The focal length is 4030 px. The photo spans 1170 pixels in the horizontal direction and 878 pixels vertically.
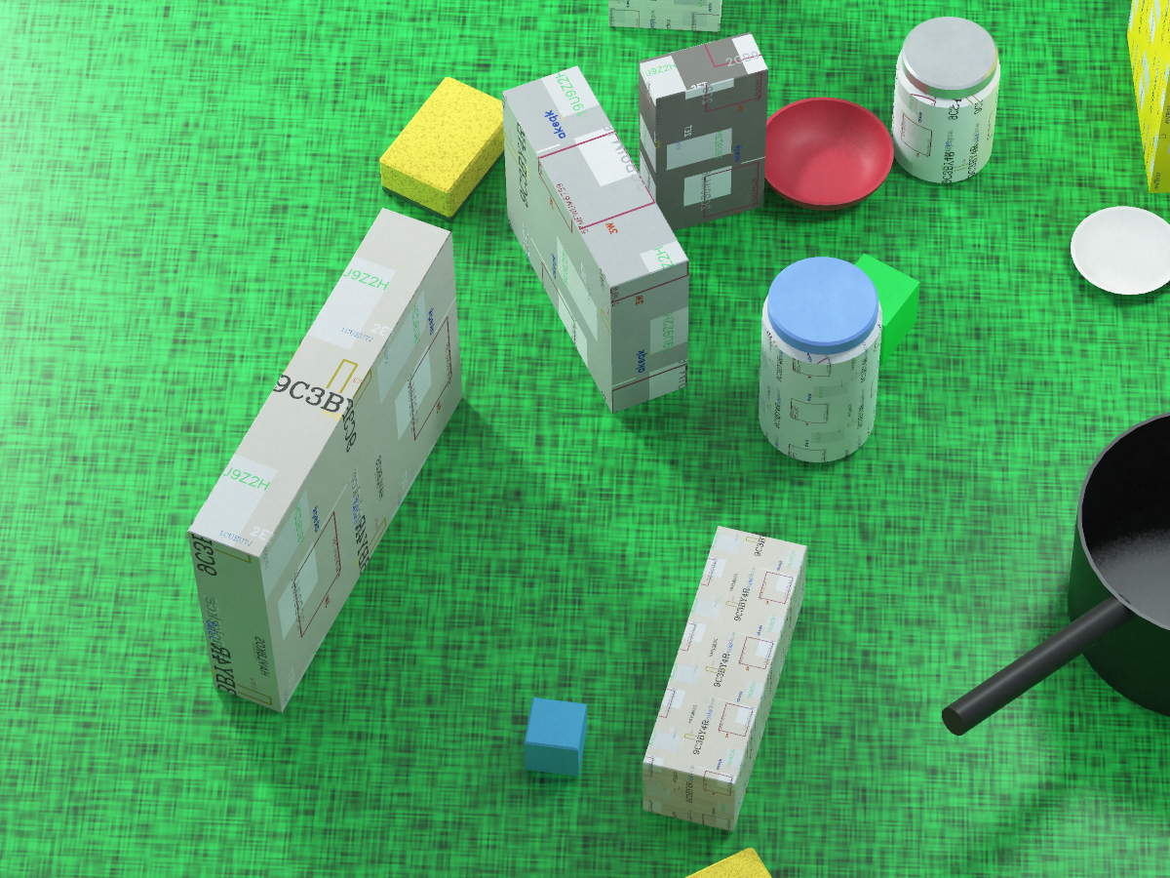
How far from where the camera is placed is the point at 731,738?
283.0cm

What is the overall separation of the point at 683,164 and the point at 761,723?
0.472 metres

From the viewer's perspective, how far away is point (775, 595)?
9.507 ft

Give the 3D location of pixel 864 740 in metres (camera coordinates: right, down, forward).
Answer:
(0.201, 0.217, 2.907)

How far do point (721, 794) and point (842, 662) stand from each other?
0.568 ft

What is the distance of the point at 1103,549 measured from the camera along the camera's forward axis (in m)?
2.992

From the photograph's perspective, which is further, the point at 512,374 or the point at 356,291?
the point at 512,374

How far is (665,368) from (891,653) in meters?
0.286

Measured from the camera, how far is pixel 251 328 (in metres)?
3.124

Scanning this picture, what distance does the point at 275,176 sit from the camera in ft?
10.531

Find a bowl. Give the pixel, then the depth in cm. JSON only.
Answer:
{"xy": [1123, 250], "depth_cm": 315.1}

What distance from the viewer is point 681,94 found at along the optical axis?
303.6cm

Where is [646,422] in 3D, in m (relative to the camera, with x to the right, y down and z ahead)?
(0.047, -0.012, 3.068)

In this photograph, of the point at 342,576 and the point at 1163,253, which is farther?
the point at 1163,253

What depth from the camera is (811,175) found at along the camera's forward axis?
3198 millimetres

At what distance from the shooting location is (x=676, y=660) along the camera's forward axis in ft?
9.408

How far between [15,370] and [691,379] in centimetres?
52.0
